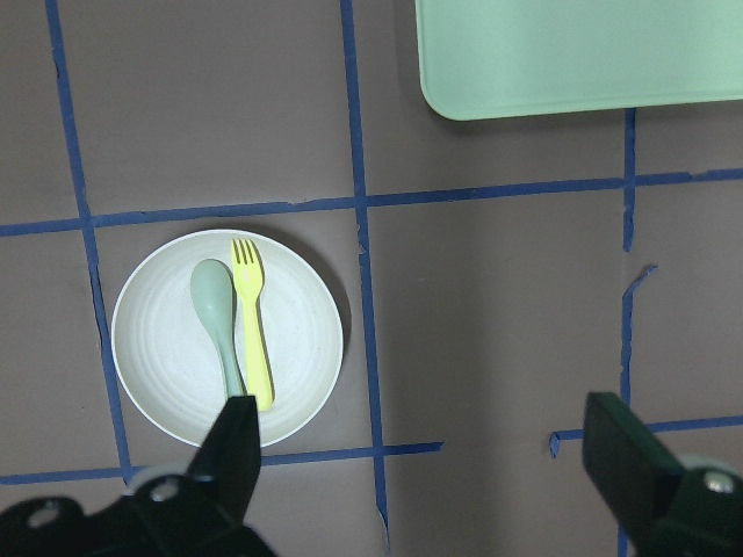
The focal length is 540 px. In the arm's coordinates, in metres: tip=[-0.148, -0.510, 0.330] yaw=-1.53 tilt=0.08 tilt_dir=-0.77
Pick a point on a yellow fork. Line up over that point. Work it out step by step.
Yellow fork: pixel (246, 260)
Going straight down, the gripper lands at: (381, 263)
Error right in the picture ≈ -0.120 m
Error up in the picture ≈ 0.006 m
Picture right, in the arm's axes = (cos(yaw), sin(yaw)) = (cos(-1.53), sin(-1.53)) = (0.041, -0.999)
Picture up, in the arm's axes = (-sin(yaw), cos(yaw)) = (0.999, 0.041)
Move = error right * picture right + error up * picture up = -0.120 * (0.041, -0.999) + 0.006 * (0.999, 0.041) = (0.001, 0.120) m
New position = tip + move = (-0.148, -0.510) + (0.001, 0.120) = (-0.147, -0.390) m
Length of the move = sqrt(0.001^2 + 0.120^2) = 0.120 m
Lined up already (within 0.02 m)? 0.120 >= 0.02, so no
